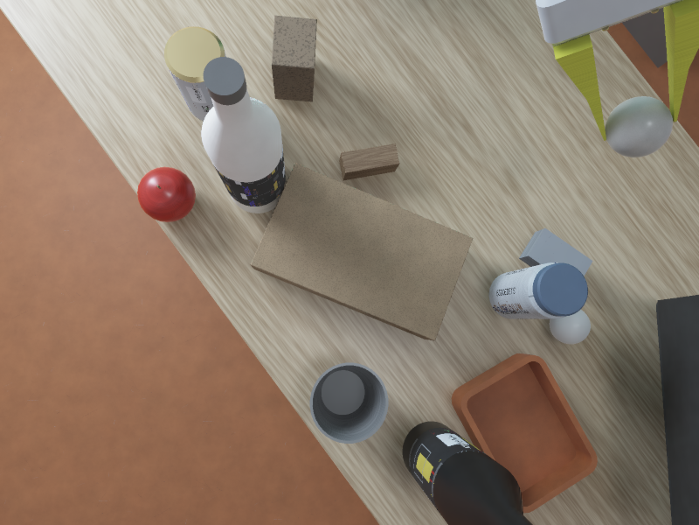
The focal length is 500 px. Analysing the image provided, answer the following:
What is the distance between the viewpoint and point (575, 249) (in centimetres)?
66.9

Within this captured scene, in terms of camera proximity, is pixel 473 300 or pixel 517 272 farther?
pixel 473 300

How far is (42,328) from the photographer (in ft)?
4.622

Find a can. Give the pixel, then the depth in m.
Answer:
(191, 64), 0.552 m

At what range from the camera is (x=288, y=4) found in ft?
2.299

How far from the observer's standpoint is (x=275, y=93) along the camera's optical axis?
2.182 ft

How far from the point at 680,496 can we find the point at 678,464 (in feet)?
0.132

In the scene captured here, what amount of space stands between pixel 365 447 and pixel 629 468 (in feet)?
1.179

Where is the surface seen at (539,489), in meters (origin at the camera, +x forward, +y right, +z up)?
(0.637, 0.242, -0.289)

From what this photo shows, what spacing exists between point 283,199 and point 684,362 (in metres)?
0.521

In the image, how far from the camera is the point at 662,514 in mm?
669

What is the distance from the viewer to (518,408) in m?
0.664

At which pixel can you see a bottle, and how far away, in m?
(242, 139), 0.442 m

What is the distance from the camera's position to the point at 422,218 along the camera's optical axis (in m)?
0.629

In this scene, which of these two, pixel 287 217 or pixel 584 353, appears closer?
pixel 287 217

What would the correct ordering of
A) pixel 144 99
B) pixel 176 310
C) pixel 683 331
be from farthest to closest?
pixel 176 310 > pixel 144 99 > pixel 683 331

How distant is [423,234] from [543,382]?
0.254 m

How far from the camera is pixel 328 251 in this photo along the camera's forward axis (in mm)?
612

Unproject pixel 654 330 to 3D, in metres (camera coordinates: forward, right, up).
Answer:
(0.698, 0.425, -0.095)

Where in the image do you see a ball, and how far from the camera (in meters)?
(639, 127), 0.457 meters
